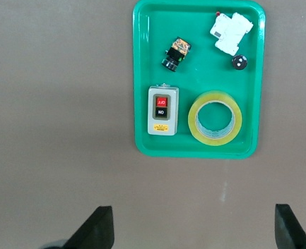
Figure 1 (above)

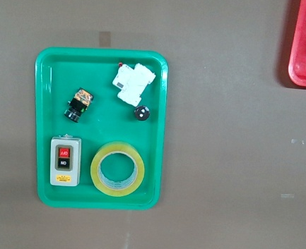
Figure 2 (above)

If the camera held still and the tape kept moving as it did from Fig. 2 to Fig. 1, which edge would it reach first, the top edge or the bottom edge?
The top edge

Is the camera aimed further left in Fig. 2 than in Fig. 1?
No

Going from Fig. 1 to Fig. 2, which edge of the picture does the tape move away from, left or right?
Right

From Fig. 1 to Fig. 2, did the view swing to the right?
Yes

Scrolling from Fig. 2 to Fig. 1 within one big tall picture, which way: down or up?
Down

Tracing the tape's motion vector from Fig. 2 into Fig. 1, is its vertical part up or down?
Up

